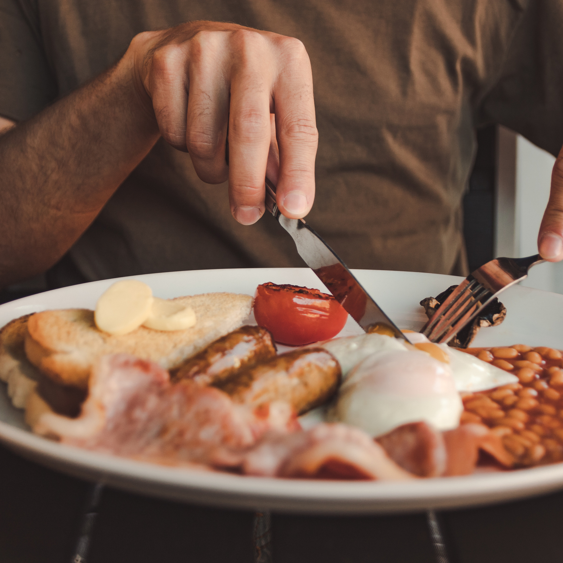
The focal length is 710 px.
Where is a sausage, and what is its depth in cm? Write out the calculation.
Location: (287, 380)
Endpoints: (216, 386), (339, 373)
Span in pixels = √((339 − 216)² + (386 − 373)²) = 124 px
True span ≈ 4.9 cm
Depth = focal length × true span ÷ span in pixels = 710 × 4.9 ÷ 124 = 28.1 cm
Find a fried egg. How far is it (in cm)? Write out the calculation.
Location: (397, 393)
Endpoints: (337, 397), (456, 390)
Span in pixels = √((456 − 337)² + (397 − 390)²) = 119 px
True span ≈ 4.8 cm
Depth = focal length × true span ÷ span in pixels = 710 × 4.8 ÷ 119 = 28.6 cm
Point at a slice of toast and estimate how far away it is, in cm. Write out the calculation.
Location: (88, 343)
Endpoints: (26, 352), (249, 313)
Span in pixels = √((249 − 26)² + (352 − 313)²) = 226 px
True span ≈ 10.0 cm
Depth = focal length × true span ÷ span in pixels = 710 × 10.0 ÷ 226 = 31.4 cm
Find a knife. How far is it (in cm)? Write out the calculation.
Location: (333, 272)
Endpoints: (264, 180), (406, 341)
Span in pixels = √((406 − 264)² + (341 − 180)²) = 215 px
True span ≈ 10.8 cm
Depth = focal length × true span ÷ span in pixels = 710 × 10.8 ÷ 215 = 35.7 cm
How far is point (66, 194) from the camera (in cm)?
50.0
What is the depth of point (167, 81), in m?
0.39
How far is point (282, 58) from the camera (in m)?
0.38
